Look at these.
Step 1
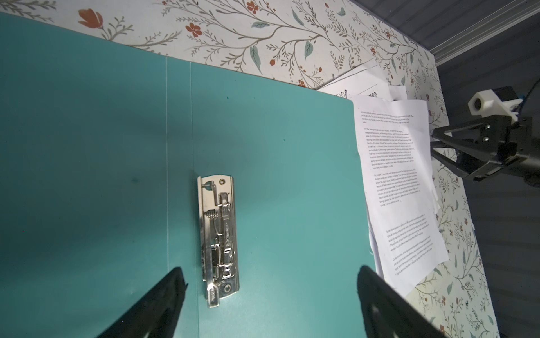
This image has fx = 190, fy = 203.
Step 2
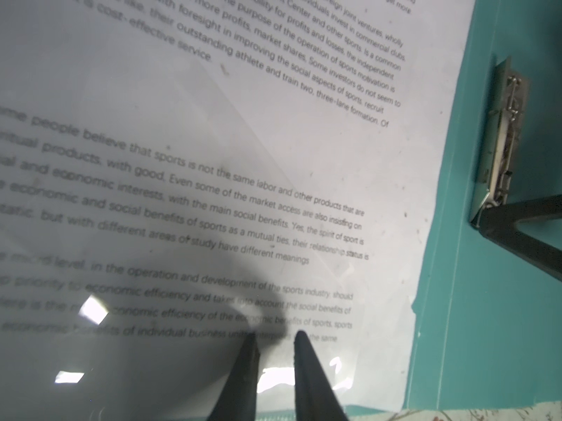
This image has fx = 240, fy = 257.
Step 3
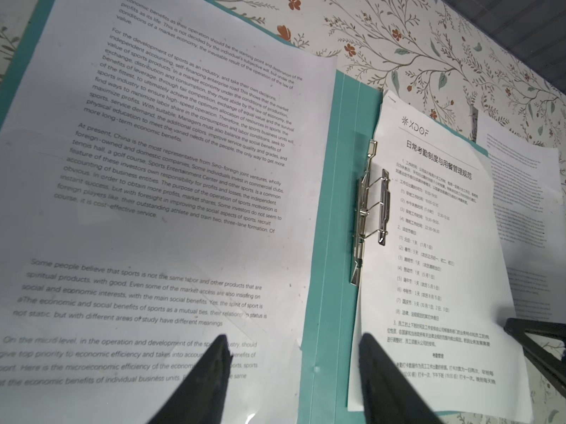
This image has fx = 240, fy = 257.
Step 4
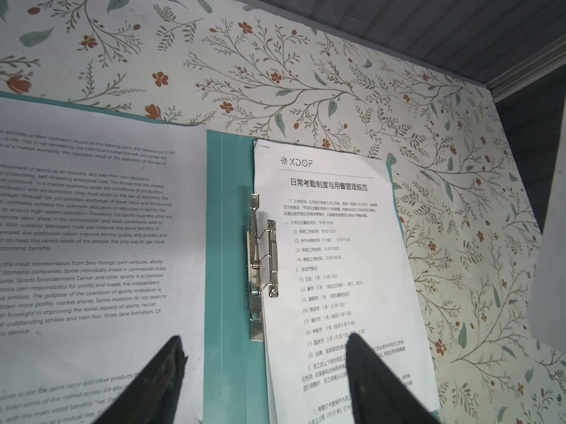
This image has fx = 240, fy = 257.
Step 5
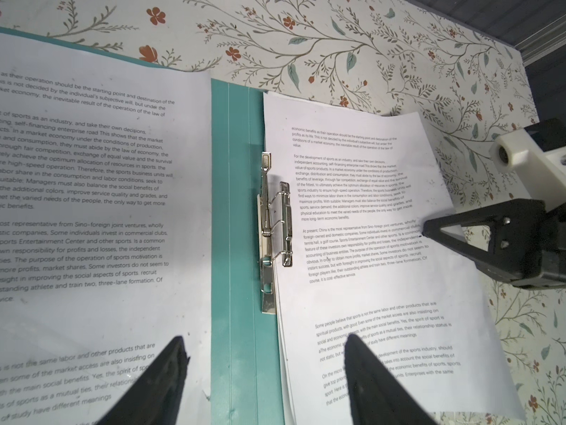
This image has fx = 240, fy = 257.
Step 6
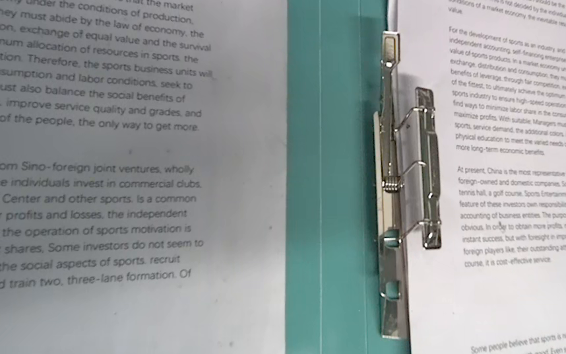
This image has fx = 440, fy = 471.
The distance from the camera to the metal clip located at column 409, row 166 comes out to 19.8 cm.
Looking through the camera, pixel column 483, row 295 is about 20.6 cm away.
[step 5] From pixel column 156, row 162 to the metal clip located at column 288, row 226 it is 11.9 cm.
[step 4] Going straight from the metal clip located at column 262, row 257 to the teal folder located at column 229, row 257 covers 3.3 cm.
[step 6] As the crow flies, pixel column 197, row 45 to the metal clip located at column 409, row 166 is 10.5 cm.
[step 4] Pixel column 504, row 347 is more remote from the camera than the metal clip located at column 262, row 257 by 14.3 cm.
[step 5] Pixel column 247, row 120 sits 23.1 cm from the camera.
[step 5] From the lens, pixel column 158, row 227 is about 17.9 cm away.
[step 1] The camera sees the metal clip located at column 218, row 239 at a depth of 16.6 cm.
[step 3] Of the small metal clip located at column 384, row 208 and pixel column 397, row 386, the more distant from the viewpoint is the small metal clip located at column 384, row 208.
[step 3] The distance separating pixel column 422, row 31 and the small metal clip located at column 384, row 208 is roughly 27.2 cm.
